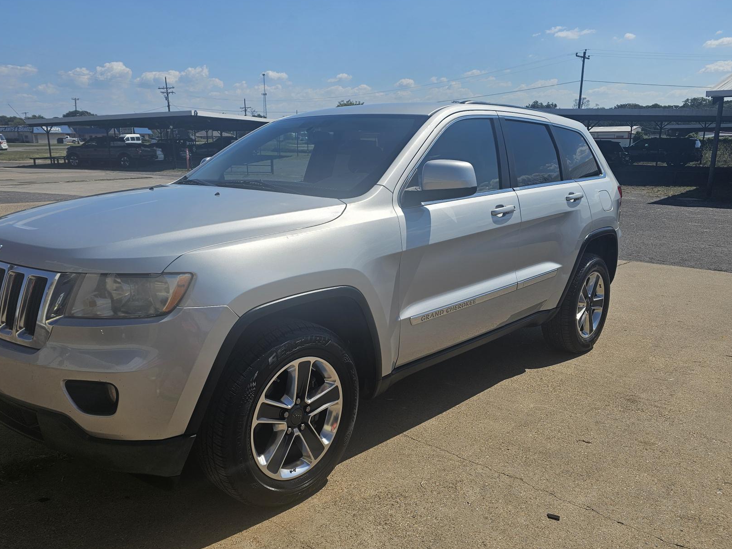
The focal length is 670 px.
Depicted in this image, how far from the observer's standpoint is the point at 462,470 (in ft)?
11.1

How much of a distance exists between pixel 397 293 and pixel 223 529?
1.36m

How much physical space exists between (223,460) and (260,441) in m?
0.26

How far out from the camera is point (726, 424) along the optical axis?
404cm

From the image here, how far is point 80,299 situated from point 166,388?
459mm

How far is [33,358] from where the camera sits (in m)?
2.47

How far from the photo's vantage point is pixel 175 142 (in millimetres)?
40420

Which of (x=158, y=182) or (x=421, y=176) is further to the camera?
(x=158, y=182)

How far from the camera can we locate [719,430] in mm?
3943

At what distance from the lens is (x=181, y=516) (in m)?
2.92

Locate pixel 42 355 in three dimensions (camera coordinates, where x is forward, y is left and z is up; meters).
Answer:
(2.46, 1.21, -0.30)

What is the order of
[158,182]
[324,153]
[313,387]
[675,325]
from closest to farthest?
1. [313,387]
2. [324,153]
3. [675,325]
4. [158,182]

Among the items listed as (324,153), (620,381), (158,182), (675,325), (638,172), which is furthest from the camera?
(638,172)

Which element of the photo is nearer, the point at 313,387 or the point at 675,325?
the point at 313,387

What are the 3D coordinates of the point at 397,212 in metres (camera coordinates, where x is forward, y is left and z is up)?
(3.37, -0.16, 0.31)

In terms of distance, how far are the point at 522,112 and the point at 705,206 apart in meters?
15.2

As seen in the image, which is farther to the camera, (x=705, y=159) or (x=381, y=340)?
(x=705, y=159)

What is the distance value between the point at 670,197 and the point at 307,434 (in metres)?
19.9

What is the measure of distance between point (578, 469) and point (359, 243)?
5.33 ft

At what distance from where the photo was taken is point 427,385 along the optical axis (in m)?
4.58

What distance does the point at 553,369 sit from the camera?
497cm

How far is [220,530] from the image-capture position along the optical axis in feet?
9.29

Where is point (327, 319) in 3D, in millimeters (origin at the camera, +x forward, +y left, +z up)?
(3201, 186, -214)
